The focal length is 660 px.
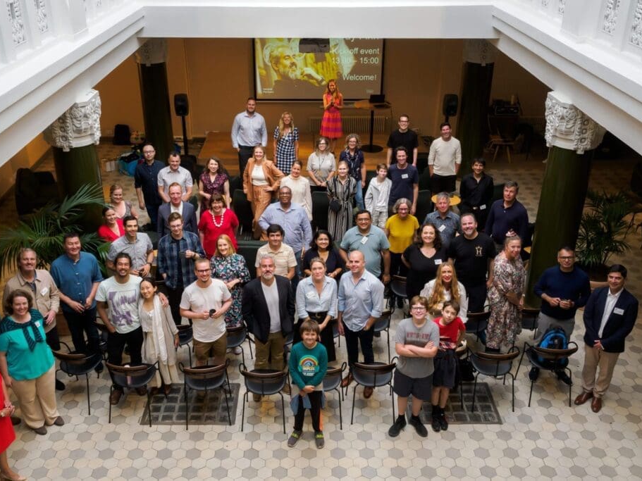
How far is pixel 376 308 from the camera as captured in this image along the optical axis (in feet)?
23.0

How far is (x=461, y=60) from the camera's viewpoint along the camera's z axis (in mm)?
15867

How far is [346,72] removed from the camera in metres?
15.9

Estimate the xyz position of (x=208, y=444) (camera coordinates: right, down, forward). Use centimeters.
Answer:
(-115, 209, 677)

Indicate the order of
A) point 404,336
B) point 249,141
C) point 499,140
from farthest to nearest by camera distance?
point 499,140
point 249,141
point 404,336

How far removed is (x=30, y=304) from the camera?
6205 millimetres

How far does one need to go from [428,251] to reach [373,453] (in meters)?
2.36

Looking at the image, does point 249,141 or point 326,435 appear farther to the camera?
point 249,141

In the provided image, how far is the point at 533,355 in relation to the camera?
7399mm

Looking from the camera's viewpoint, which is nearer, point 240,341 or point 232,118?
point 240,341

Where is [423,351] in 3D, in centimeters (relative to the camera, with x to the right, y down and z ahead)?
(97, 105, 627)

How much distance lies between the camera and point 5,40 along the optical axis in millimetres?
5280

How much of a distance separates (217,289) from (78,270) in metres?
1.57

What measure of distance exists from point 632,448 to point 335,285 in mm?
3447

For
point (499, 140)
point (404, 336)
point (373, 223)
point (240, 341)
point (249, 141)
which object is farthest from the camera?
point (499, 140)

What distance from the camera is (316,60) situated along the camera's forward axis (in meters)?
15.7

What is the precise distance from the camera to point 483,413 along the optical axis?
7.23 m

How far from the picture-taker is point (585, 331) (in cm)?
705

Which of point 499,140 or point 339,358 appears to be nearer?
point 339,358

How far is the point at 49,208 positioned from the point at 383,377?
14.1 ft

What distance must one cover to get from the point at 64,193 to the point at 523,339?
6050 mm

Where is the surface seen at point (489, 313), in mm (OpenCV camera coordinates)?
(1949, 841, 7702)

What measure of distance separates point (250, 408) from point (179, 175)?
378 cm
